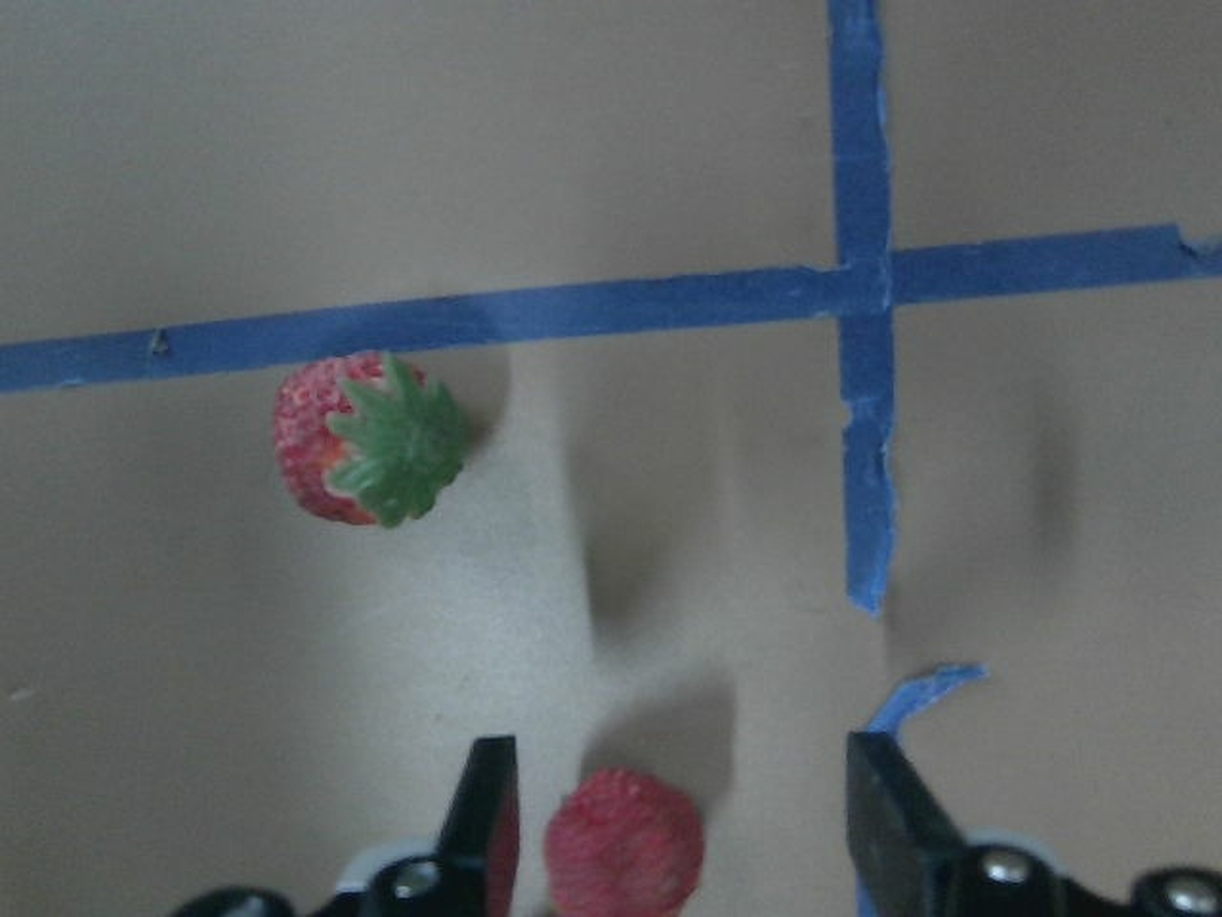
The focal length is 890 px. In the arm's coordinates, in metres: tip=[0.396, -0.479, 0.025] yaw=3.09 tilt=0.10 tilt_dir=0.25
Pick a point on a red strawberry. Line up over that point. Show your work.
Red strawberry: at (623, 841)
Where the gripper would land: (683, 728)
Offset right in the picture: about -0.012 m
Offset up in the picture: about -0.018 m
Picture right, in the arm's axes = (cos(yaw), sin(yaw)) = (cos(3.09), sin(3.09)) = (-0.999, 0.052)
Picture up, in the arm's axes = (-sin(yaw), cos(yaw)) = (-0.052, -0.999)
Move = offset right * picture right + offset up * picture up = -0.012 * (-0.999, 0.052) + (-0.018) * (-0.052, -0.999) = (0.013, 0.017) m
New position = tip + move = (0.396, -0.479) + (0.013, 0.017) = (0.409, -0.462) m
Length of the move = sqrt(0.013^2 + 0.017^2) = 0.021 m
Lined up before moving (within 0.02 m)? 0.021 >= 0.02, so no
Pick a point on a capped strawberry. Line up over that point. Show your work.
Capped strawberry: at (369, 442)
Where the gripper would land: (683, 728)
Offset right in the picture: about -0.049 m
Offset up in the picture: about 0.064 m
Picture right, in the arm's axes = (cos(yaw), sin(yaw)) = (cos(3.09), sin(3.09)) = (-0.999, 0.052)
Picture up, in the arm's axes = (-sin(yaw), cos(yaw)) = (-0.052, -0.999)
Move = offset right * picture right + offset up * picture up = -0.049 * (-0.999, 0.052) + 0.064 * (-0.052, -0.999) = (0.046, -0.066) m
New position = tip + move = (0.396, -0.479) + (0.046, -0.066) = (0.442, -0.545) m
Length of the move = sqrt(0.046^2 + (-0.066)^2) = 0.080 m
Lined up before moving (within 0.02 m)? 0.080 >= 0.02, so no
